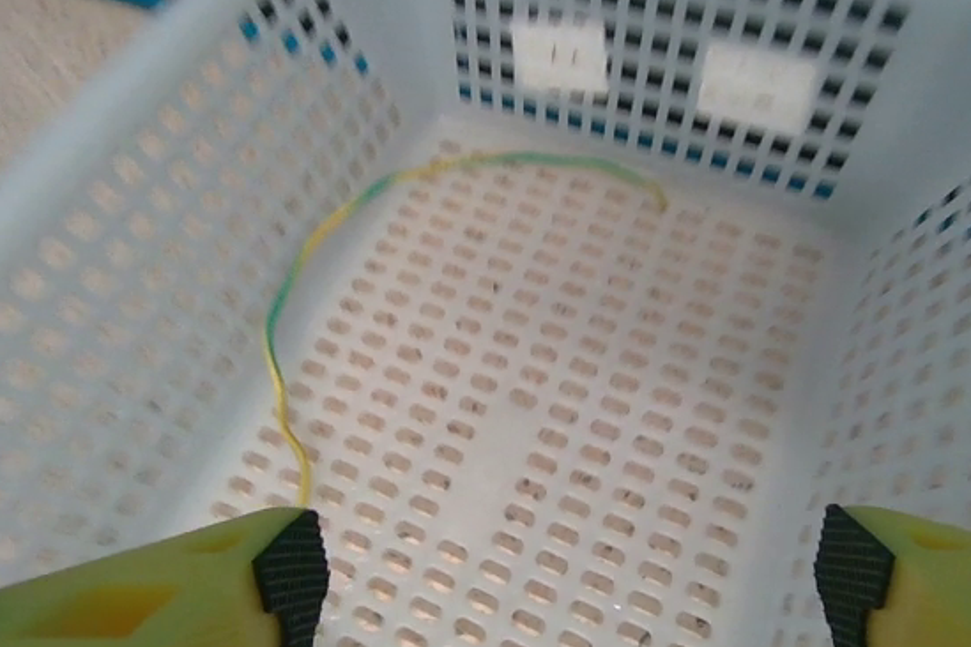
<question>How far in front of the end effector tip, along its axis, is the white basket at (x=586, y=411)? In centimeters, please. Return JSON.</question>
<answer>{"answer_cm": 13.2}</answer>
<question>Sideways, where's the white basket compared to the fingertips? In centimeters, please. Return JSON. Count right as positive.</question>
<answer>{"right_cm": 0.7}</answer>
